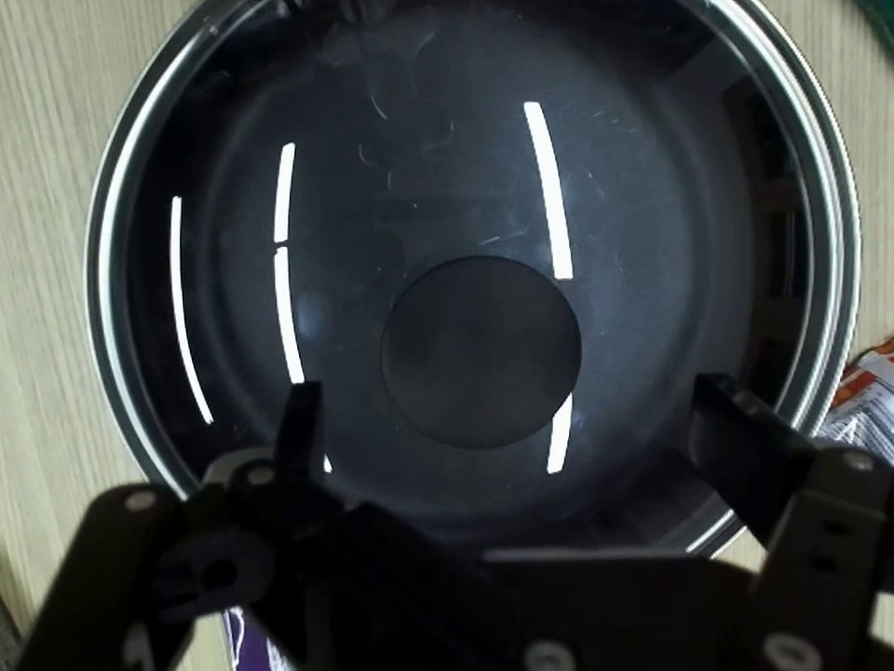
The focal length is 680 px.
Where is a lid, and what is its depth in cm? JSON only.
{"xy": [453, 208], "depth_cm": 29.9}
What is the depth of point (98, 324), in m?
0.257
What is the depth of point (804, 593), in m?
0.078
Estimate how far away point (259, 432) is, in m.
0.322
